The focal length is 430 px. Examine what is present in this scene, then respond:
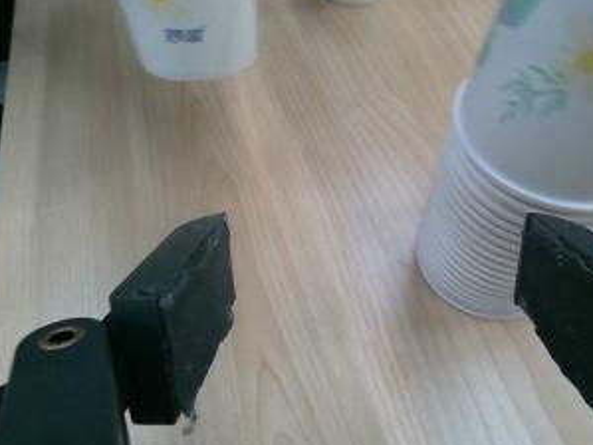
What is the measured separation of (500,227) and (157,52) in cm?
15.1

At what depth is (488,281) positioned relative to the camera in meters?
0.169

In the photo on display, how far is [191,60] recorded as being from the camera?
181 mm

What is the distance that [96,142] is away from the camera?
0.286 metres

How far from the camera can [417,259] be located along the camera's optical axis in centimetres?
21.7

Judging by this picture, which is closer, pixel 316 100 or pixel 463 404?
pixel 463 404

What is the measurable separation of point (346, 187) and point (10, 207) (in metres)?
0.193

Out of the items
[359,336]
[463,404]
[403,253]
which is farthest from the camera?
[403,253]

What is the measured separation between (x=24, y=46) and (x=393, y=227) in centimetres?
31.2

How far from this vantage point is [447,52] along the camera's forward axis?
0.997 feet

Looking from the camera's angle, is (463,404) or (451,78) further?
(451,78)

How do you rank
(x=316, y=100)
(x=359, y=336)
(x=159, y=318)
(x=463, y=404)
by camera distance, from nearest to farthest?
(x=159, y=318)
(x=463, y=404)
(x=359, y=336)
(x=316, y=100)

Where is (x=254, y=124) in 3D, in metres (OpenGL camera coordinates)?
(-0.026, 0.063, -0.282)

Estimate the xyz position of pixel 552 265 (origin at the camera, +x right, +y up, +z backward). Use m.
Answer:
(0.051, -0.009, -0.081)

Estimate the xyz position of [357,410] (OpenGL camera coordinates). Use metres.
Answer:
(0.027, -0.081, -0.185)

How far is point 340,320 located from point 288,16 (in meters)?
0.251

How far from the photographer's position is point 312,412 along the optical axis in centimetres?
18.7

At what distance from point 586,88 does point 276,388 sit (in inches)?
6.44

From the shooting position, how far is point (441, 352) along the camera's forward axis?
0.193 metres

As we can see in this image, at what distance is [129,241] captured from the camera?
0.243 meters

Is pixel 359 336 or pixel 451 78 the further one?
pixel 451 78

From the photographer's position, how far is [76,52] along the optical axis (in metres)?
0.337

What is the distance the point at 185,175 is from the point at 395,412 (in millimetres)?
174
